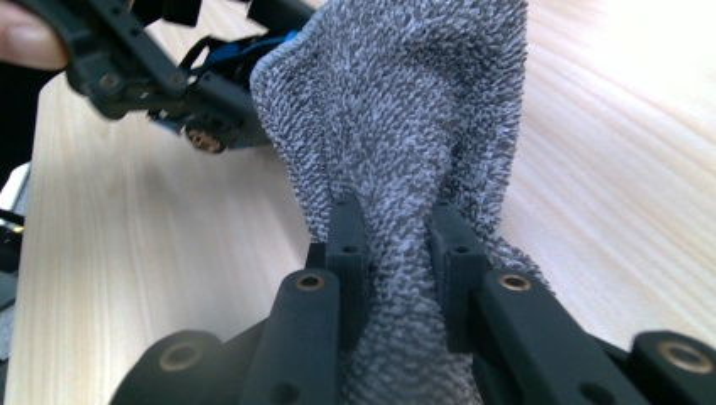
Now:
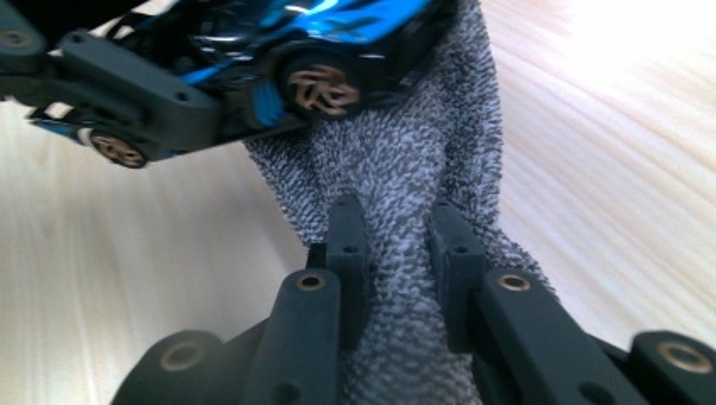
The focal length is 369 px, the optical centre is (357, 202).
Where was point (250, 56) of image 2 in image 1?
moved
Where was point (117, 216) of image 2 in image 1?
[167, 184]
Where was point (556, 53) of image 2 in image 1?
[582, 43]
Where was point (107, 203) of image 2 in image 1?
[159, 172]
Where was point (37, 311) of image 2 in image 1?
[98, 260]
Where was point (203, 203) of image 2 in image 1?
[243, 173]
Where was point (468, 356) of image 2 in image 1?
on the gripper
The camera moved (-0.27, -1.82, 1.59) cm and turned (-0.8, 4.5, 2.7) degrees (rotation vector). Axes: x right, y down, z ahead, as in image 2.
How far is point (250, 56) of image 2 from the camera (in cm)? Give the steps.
Same point in image 1: it moved, so can't triangulate
Depth by eye ≈ 9.1 cm
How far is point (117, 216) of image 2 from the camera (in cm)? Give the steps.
Same point in image 1: (167, 184)
Lens distortion: small
With the camera's turn undone = (167, 184) rotated by (0.8, -4.5, -2.7) degrees = (128, 188)
Disparity in y = 188 - 216 = -28 px
Pixels from centre = 188 - 202 = -14 px
Depth = (focal length × move down - pixels from centre × move ahead) / disparity = (369 × (-1.82) - (-14) × 1.59) / (-28) = (-671.58 - (-22.26)) / (-28) = -649.32 / (-28) = 23.2 cm
